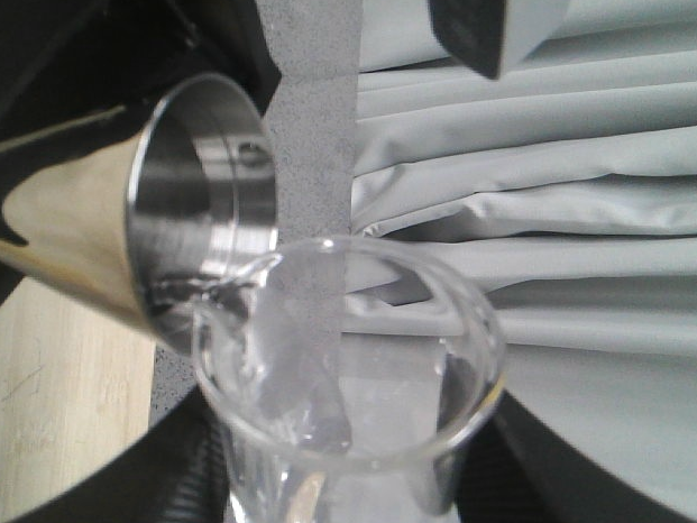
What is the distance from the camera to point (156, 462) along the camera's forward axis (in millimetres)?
77

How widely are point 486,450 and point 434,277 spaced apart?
0.159 feet

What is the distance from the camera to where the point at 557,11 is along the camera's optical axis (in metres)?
0.11

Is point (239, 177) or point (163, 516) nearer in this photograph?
point (163, 516)

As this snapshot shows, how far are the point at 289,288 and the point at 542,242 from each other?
0.45 m

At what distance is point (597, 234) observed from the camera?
49.8cm

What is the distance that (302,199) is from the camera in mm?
486

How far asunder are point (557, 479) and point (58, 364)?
219mm

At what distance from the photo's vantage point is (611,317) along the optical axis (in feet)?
1.62

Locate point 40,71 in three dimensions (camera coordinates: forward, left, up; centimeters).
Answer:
(9.8, 5.5, 3.4)

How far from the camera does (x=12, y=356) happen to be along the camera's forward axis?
0.21 m

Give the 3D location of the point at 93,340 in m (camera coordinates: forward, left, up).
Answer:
(0.251, 0.115, -0.036)

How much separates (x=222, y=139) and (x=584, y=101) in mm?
491

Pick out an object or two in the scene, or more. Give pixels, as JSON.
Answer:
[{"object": "beaker", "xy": [347, 366]}]

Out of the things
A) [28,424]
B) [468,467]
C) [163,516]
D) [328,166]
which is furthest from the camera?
[328,166]

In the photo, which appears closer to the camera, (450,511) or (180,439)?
(180,439)

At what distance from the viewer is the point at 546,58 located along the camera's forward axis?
1.805ft

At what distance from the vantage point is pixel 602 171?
1.609 feet
